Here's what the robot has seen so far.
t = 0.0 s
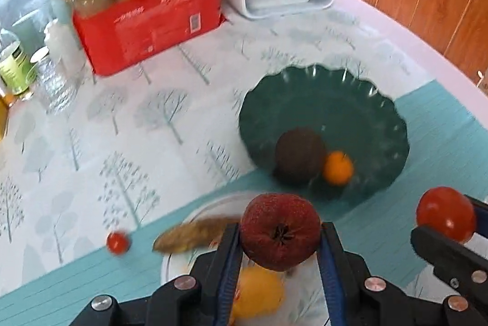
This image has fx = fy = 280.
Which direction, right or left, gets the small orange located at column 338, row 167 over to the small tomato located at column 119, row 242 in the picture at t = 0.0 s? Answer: left
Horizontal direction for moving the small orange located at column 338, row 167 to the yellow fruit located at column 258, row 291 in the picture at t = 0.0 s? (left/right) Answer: left
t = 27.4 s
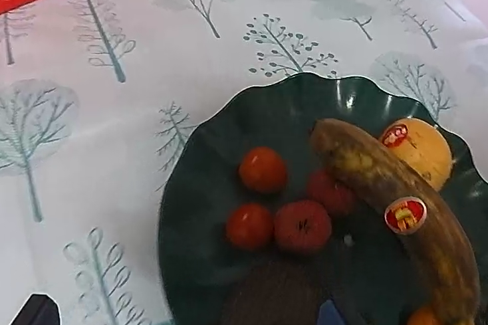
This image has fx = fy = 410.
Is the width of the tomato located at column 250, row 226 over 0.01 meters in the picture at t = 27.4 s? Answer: yep
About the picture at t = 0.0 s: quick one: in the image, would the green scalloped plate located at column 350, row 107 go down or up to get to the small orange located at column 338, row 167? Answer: down
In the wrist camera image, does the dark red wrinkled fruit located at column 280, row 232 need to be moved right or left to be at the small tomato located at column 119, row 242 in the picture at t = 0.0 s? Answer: left
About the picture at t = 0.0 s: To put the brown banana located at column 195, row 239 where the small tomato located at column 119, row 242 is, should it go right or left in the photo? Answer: left
